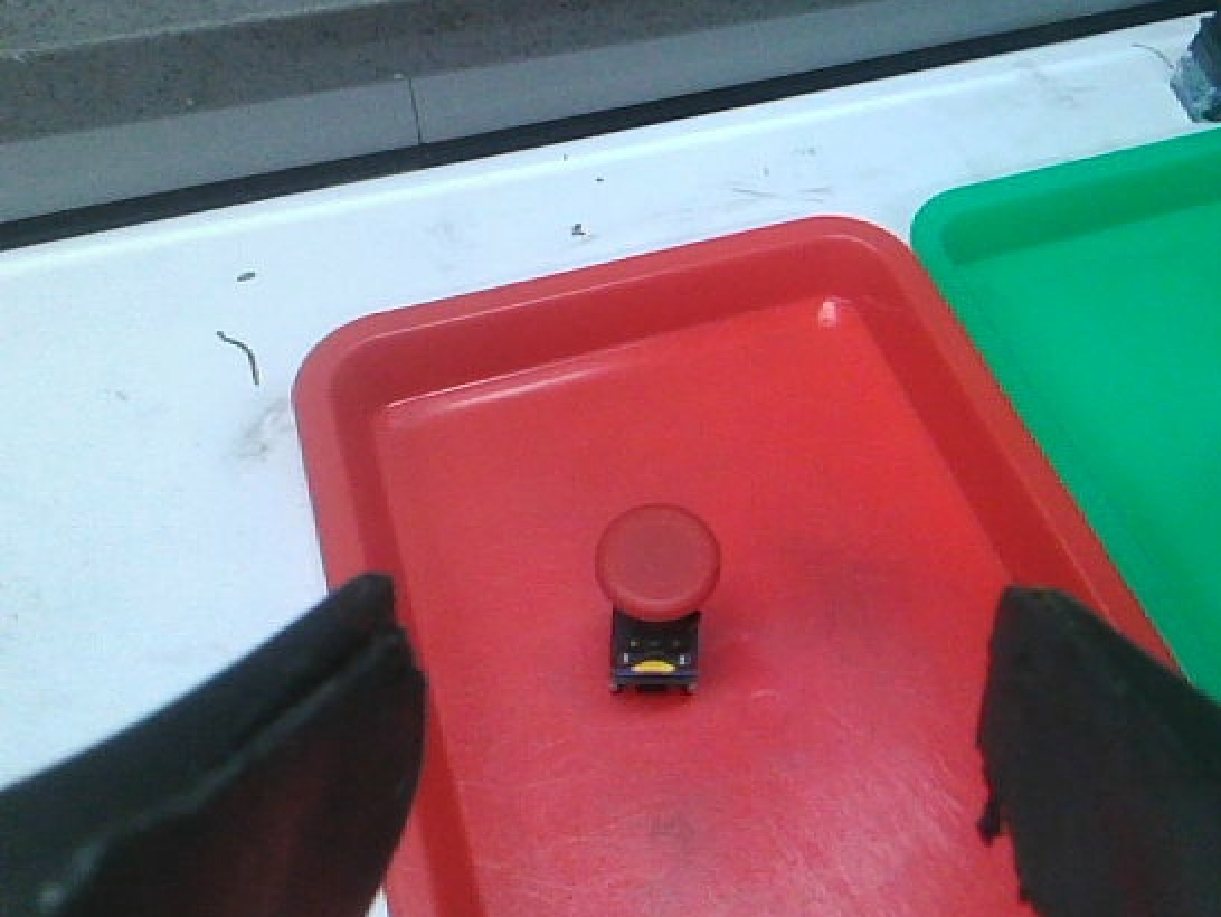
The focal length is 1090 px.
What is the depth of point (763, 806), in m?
0.361
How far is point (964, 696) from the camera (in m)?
0.388
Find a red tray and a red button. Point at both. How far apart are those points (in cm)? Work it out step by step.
Red tray: at (763, 830), depth ≈ 35.7 cm
Red button: at (658, 558), depth ≈ 33.0 cm
Offset across the image ≈ 9.7 cm
Depth offset = 35.7 - 33.0 = 2.7 cm
Distance = √(offset across the image² + depth offset²) = √(9.7² + 2.7²) = 10.1 cm
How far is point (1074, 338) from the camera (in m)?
0.493
